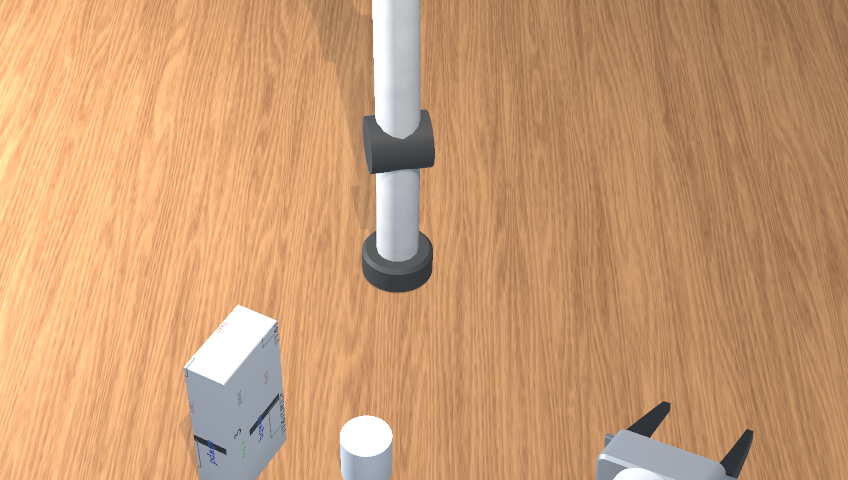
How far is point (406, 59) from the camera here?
1368 mm

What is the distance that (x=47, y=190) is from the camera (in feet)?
5.45

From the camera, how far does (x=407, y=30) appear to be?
134.9cm

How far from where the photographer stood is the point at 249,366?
126.4cm

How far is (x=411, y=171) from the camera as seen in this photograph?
145.5cm

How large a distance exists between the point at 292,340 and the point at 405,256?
152 millimetres

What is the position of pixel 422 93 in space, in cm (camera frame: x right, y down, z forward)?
(-0.2, -18.6, 180.8)

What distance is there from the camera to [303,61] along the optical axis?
185.2 cm

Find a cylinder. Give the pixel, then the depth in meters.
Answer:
(366, 449), 1.331 meters

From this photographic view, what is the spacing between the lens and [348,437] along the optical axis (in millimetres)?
1341

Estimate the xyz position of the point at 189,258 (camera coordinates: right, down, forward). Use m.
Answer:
(-0.260, 0.021, 1.585)

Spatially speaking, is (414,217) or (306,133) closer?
(414,217)

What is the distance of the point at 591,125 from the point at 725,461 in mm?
666

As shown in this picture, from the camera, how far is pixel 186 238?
5.276 feet

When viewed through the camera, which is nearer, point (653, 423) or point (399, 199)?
point (653, 423)

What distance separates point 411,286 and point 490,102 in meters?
0.35

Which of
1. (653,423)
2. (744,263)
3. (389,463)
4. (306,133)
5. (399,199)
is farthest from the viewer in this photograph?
(306,133)

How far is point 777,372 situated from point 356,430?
0.45 metres
